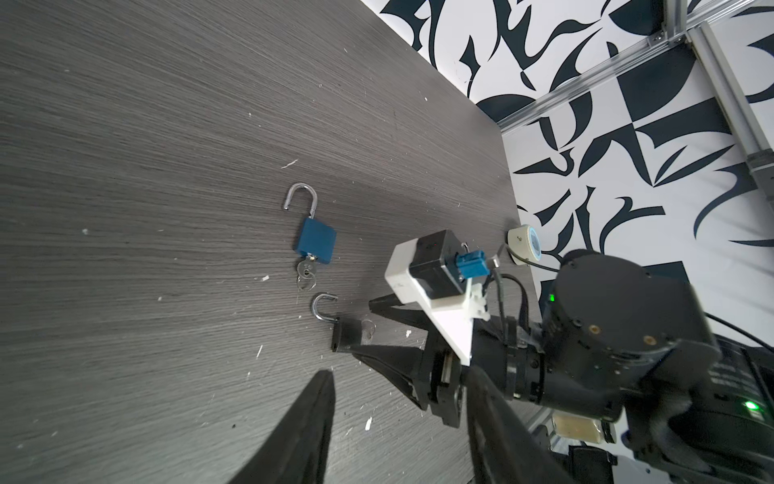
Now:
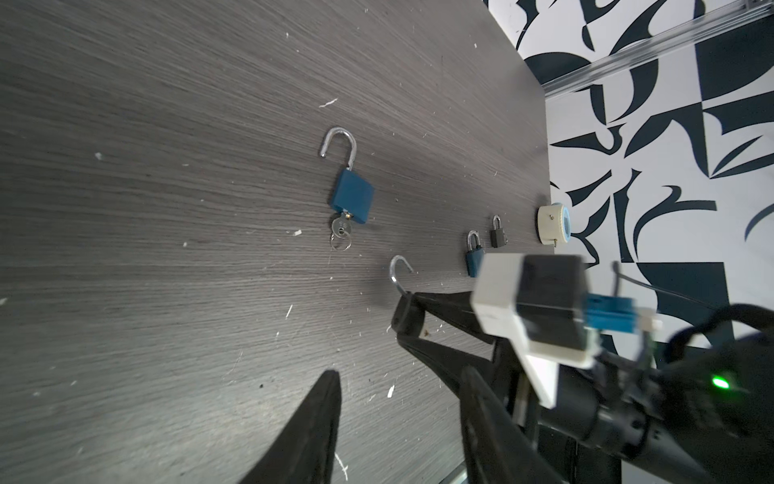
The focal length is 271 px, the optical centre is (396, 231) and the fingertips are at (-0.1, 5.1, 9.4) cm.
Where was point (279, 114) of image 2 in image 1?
[244, 179]
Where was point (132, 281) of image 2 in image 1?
[110, 336]
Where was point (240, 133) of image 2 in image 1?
[210, 198]
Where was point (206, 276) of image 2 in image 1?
[179, 325]
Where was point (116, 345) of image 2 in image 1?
[94, 396]
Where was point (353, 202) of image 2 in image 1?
[317, 245]
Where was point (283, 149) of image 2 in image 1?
[249, 207]
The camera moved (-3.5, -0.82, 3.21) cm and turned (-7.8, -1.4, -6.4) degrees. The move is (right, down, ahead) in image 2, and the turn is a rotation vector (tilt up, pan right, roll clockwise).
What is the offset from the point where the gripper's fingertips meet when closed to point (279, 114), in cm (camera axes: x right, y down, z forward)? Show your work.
In image 1: (244, 179)
Lens distortion: small
Corrected for the turn = (244, 179) rotated by (7.8, 1.4, 6.4) degrees = (256, 123)
Shift in x = 256 - 279 = -23 px
Pixels from centre = 256 - 396 = -140 px
Depth = (focal length * move right - pixels from centre * move ahead) / shift = (271 * (-3.5) - (-140) * 3.21) / (-23) = (-948.5 - (-449.4)) / (-23) = -499.1 / (-23) = 21.7 cm
Right of the camera ≈ -9.4 cm
Down from the camera ≈ -8.7 cm
From the fingertips = (right, down, depth) - fingertips = (-9.4, -8.7, 21.7) - (-0.1, 5.1, 9.4) = (-9.3, -13.8, 12.3) cm
Is that point where the fingertips would close? no
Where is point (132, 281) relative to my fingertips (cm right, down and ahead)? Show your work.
In image 1: (110, 336)
Lens distortion: small, but non-square pixels can throw off triangulation
Depth ≈ 15.0 cm
Right of the camera ≈ -14.7 cm
Down from the camera ≈ 2.6 cm
From the fingertips = (right, down, depth) - fingertips = (-14.7, 2.6, 15.0) - (-0.1, 5.1, 9.4) = (-14.6, -2.5, 5.6) cm
Is that point where the fingertips would close? no
